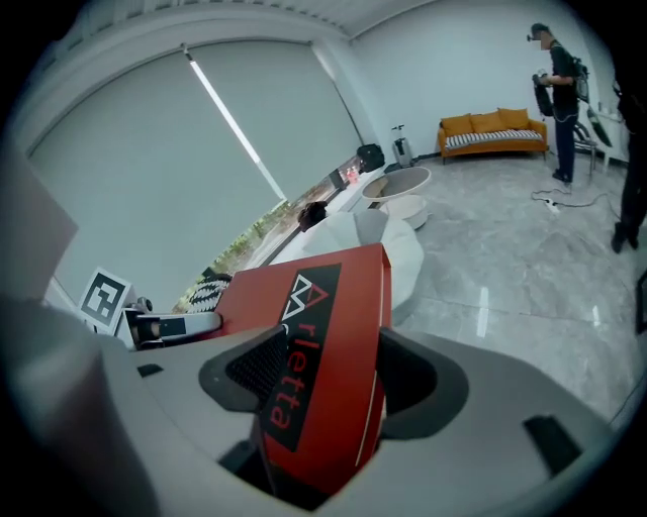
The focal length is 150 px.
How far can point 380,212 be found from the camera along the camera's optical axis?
1.075 meters

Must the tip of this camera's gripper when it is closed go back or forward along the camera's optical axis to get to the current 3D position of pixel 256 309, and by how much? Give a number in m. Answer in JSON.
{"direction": "forward", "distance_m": 0.021}

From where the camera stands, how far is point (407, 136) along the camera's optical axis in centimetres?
230.1

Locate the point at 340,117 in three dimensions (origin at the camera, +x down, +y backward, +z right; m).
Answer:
(-1.865, -1.695, 0.163)

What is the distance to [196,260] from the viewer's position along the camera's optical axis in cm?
85.2

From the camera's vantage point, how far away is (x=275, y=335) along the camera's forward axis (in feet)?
0.257

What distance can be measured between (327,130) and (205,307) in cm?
204.9

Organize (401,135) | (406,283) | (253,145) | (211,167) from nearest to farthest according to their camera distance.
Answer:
(406,283)
(211,167)
(253,145)
(401,135)

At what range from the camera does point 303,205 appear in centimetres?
167.2

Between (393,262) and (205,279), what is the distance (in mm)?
1021

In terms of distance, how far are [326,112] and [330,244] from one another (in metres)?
1.733

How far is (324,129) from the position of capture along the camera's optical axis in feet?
4.986

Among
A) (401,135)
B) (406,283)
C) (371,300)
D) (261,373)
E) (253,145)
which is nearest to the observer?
(261,373)

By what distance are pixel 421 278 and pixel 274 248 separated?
4.023 feet

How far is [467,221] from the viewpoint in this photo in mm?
1018

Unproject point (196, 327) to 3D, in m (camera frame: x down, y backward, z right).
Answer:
(0.086, -0.133, -0.151)

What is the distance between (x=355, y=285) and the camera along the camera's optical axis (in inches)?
4.05

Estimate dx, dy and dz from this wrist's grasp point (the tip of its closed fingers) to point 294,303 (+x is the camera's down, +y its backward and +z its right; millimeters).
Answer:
(-14, -7, -19)

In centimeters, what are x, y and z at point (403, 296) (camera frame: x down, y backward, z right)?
(21.7, -70.5, 37.7)

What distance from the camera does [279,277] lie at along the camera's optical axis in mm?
134

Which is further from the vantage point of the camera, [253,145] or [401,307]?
[253,145]

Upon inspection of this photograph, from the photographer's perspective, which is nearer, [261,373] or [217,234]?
[261,373]

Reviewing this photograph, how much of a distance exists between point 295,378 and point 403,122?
3537 mm

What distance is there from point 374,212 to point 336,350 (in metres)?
1.117

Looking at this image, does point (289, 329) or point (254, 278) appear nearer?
point (289, 329)

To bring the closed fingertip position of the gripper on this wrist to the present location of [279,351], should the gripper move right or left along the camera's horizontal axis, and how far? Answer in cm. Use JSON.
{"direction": "left", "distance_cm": 2.3}

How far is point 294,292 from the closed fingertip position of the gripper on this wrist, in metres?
0.032
